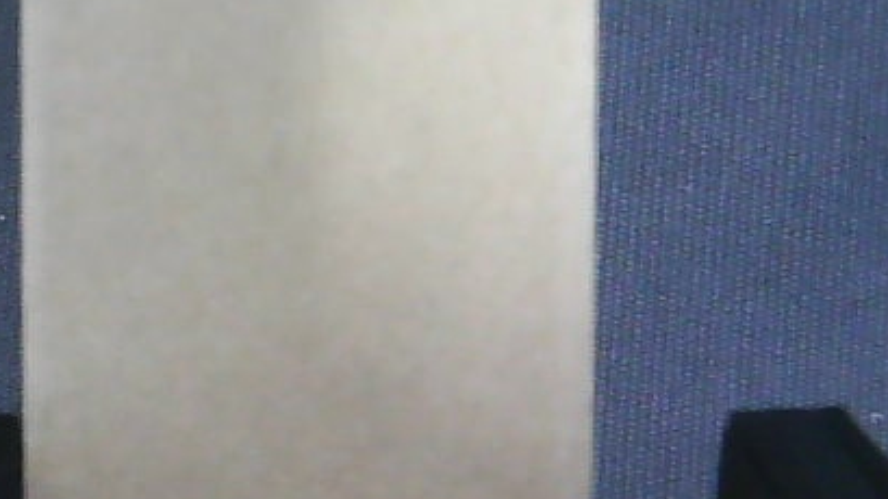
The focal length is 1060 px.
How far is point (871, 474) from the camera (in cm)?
9.0
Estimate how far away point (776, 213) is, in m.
0.245
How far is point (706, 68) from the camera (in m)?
0.245
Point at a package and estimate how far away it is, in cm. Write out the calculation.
Location: (307, 224)
Opposite edges: (22, 221), (593, 221)
Apparent size = 593 − 22 = 571 px
Real size ≈ 5.0 cm
Depth = focal length × real size ÷ apparent size = 1060 × 5.0 ÷ 571 = 9.3 cm
